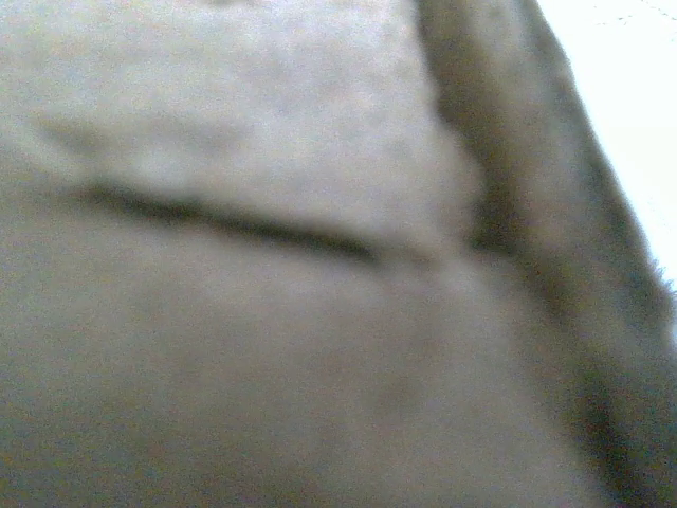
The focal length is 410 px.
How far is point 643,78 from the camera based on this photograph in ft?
0.528

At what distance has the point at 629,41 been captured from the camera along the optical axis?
0.160 meters
